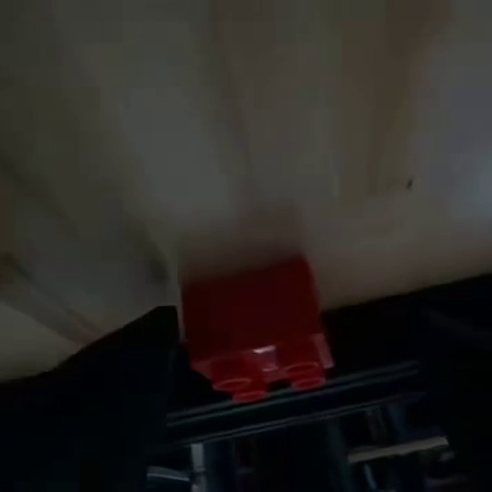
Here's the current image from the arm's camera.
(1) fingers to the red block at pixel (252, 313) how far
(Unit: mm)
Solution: 14 millimeters.
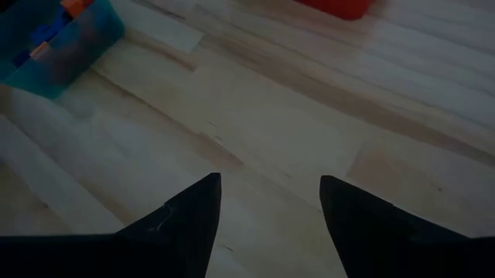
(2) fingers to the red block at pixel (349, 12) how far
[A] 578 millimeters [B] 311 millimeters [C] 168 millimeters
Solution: B
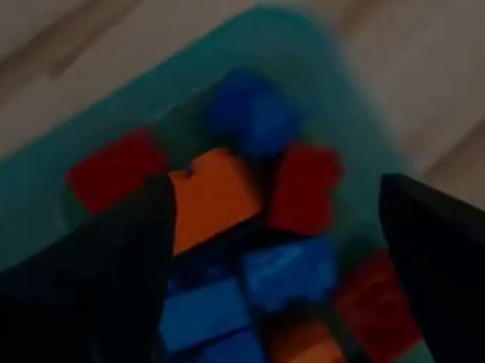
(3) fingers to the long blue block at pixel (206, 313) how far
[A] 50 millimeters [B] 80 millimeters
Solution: B
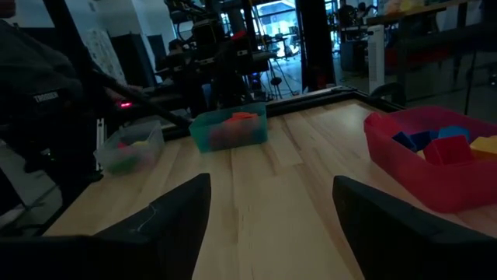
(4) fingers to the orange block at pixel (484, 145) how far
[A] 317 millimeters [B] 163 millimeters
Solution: A
